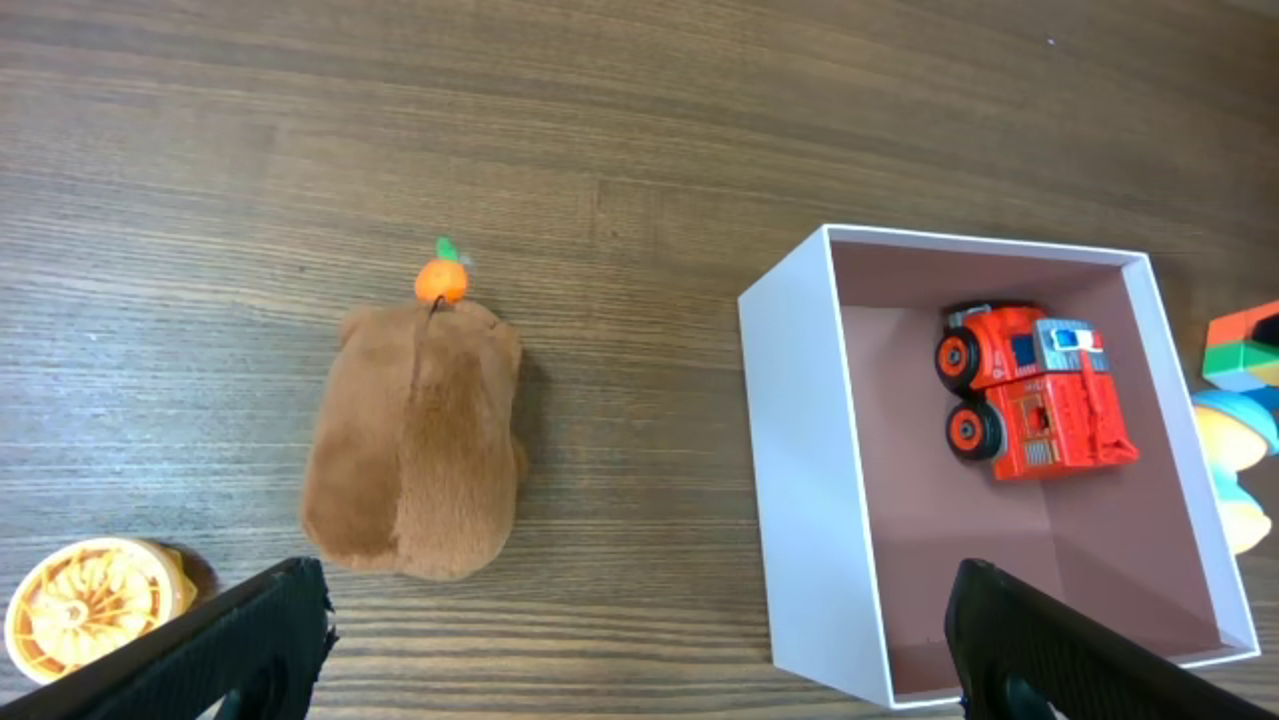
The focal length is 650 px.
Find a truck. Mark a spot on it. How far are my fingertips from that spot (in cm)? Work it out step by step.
Where the fingertips would meet: at (634, 591), depth ≈ 9.5 cm
Truck: at (1030, 391), depth ≈ 32.9 cm
Forward = object depth − fingertip depth = 32.9 − 9.5 = 23.4 cm
Right of the fingertips ≈ 20.0 cm
Down from the fingertips ≈ -1.9 cm
Straight-line distance = √(forward² + right² + down²) = √(23.4² + 20.0² + (-1.9)²) = 30.8 cm
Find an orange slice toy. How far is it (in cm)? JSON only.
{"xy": [80, 603], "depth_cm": 22.7}
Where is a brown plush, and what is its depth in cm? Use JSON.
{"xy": [416, 441], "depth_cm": 21.3}
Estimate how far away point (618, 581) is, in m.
0.304
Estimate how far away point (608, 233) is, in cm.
35.2
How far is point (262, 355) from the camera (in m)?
0.289
